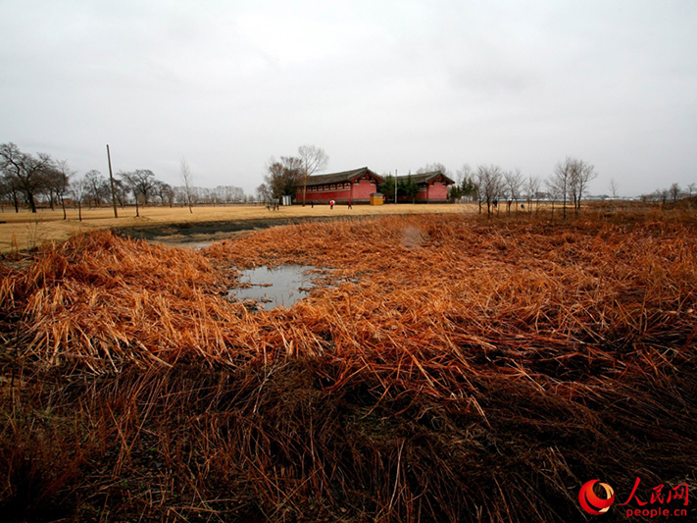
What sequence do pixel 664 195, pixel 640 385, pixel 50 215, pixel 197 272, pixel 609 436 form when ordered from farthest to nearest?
pixel 50 215, pixel 664 195, pixel 197 272, pixel 640 385, pixel 609 436

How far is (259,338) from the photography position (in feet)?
11.2

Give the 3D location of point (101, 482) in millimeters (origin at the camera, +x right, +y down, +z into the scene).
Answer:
(-1250, 1117, 1588)

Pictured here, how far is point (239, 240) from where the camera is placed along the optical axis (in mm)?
13094

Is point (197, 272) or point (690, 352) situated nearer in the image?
point (690, 352)

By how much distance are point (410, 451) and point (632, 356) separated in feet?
7.60

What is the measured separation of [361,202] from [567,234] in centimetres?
3918

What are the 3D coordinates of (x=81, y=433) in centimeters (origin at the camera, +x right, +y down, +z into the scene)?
(-165, 106, 194)

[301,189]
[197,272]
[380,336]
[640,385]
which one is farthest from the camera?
[301,189]

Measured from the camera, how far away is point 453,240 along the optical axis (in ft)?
33.6

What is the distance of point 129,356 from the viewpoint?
120 inches

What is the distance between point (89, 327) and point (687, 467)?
4924 millimetres

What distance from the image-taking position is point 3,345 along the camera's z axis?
3.16 meters

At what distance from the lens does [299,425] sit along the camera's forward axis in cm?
205

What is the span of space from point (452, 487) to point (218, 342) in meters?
2.61

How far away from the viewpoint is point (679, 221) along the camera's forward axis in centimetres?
908

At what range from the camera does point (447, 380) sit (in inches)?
100

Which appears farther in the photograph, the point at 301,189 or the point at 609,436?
the point at 301,189

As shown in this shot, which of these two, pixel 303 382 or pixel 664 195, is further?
pixel 664 195

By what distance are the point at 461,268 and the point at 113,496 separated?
672 centimetres

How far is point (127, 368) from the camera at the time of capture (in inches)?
114

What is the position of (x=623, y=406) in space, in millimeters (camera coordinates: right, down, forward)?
(1892, 996, 2111)

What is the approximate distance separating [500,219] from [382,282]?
9208 mm
